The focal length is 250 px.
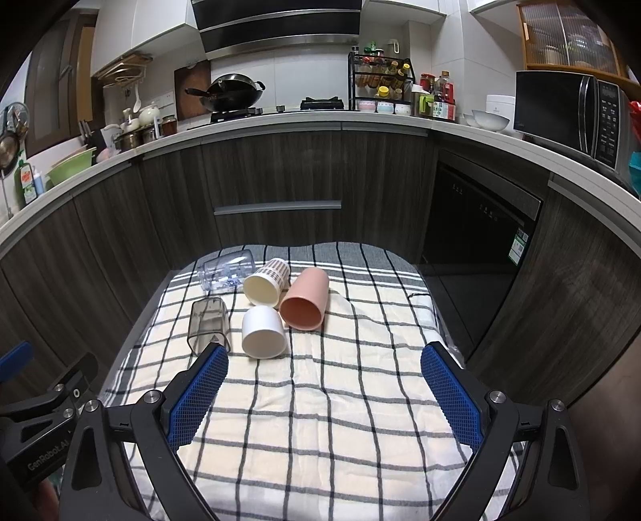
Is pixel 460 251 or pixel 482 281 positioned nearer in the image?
pixel 482 281

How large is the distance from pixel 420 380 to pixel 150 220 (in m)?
1.334

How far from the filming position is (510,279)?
501 mm

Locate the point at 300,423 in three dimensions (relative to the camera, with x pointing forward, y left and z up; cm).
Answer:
(27.9, 3.2, -19.3)

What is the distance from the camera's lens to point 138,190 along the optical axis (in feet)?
2.927

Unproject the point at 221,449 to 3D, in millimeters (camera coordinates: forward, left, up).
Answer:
(240, 133, -224)

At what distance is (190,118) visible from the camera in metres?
1.180

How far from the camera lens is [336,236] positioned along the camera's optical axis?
113.7 cm

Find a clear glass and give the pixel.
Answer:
(227, 269)

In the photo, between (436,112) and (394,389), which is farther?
(436,112)

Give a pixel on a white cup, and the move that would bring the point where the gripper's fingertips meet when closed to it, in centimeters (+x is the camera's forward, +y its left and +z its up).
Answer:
(263,331), offset (20.6, 8.8, -4.2)

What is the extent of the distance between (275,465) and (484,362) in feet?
2.178

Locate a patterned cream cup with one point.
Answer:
[266, 281]

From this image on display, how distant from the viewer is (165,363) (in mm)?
342

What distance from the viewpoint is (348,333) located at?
0.407 metres

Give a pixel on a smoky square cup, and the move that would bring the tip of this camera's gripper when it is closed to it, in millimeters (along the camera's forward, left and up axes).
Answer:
[208, 322], offset (256, 199, -43)

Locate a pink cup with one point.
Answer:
(304,299)

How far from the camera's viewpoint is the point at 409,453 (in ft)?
0.777

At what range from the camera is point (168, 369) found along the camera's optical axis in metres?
0.333

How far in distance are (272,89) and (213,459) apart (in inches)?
64.66

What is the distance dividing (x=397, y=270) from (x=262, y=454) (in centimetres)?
45.5

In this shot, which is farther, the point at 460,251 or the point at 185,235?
the point at 185,235

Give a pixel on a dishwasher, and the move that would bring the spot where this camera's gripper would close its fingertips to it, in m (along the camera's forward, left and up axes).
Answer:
[480, 224], offset (0.496, -0.470, 0.192)
